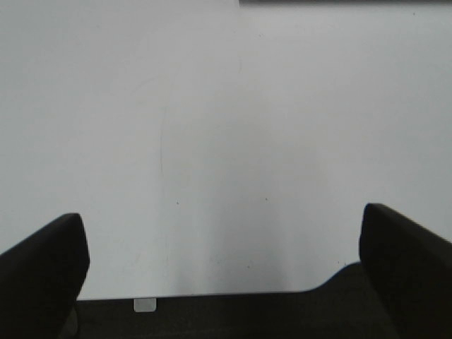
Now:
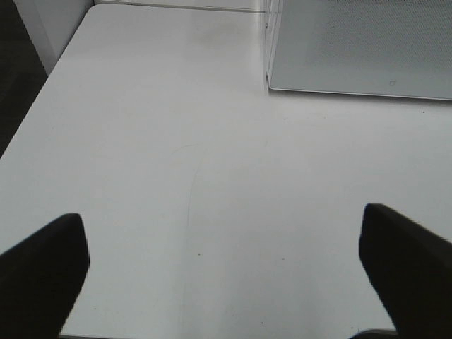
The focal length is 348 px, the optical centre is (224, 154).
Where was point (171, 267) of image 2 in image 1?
[148, 219]
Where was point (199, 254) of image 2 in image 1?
[177, 203]
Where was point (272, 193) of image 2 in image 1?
[250, 128]
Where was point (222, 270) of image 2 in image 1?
[203, 217]
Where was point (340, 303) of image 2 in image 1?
[326, 237]
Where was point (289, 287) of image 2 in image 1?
[274, 227]
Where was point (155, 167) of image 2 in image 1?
[116, 108]
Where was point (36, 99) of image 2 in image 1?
out of view
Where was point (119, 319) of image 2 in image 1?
[98, 279]
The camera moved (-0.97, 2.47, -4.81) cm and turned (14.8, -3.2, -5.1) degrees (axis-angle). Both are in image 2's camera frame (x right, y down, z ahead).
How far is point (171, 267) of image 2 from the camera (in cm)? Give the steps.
Match in image 1: (148, 219)
Lens distortion: small
With the camera's turn undone = (148, 219) rotated by (-14.8, 3.2, 5.1) degrees = (153, 311)
Parallax in y = 311 - 267 = 44 px
Pixels from centre = 311 - 154 = 157 px
Depth = (focal length * move down - pixels from centre * move ahead) / parallax = (348 * 2.47 - 157 * (-4.81)) / 44 = (859.56 - (-755.17)) / 44 = 1614.73 / 44 = 36.7 cm
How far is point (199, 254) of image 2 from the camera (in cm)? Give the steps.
Match in image 1: (177, 203)
Lens distortion: small
With the camera's turn undone = (177, 203) rotated by (-14.8, 3.2, 5.1) degrees = (185, 296)
Parallax in y = 296 - 254 = 42 px
Pixels from centre = 296 - 154 = 142 px
Depth = (focal length * move down - pixels from centre * move ahead) / parallax = (348 * 2.47 - 142 * (-4.81)) / 42 = (859.56 - (-683.02)) / 42 = 1542.58 / 42 = 36.7 cm
